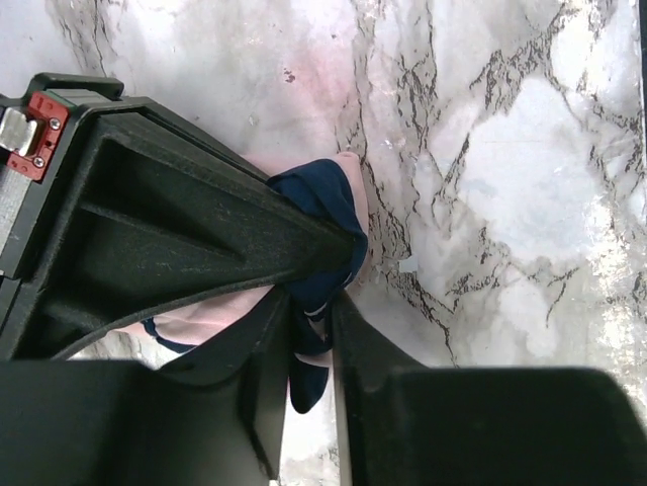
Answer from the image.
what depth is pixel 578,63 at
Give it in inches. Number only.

4.5

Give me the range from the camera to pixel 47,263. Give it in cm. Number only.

10.5

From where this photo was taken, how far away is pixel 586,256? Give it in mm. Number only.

123

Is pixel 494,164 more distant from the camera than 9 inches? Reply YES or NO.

NO

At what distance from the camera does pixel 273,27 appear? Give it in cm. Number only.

14.5

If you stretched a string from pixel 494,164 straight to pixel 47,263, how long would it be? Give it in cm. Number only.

13.5

